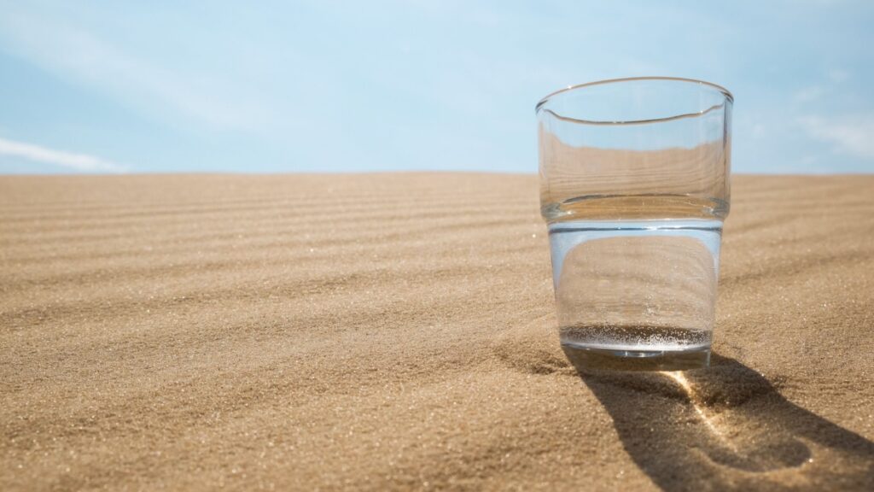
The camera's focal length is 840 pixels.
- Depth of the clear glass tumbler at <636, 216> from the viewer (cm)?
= 34.8
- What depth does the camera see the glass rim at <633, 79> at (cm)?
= 34.9
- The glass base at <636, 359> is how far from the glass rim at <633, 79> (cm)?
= 11.7
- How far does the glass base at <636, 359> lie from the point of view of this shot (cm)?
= 35.3
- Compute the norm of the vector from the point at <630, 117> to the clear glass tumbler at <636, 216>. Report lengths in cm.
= 4.2
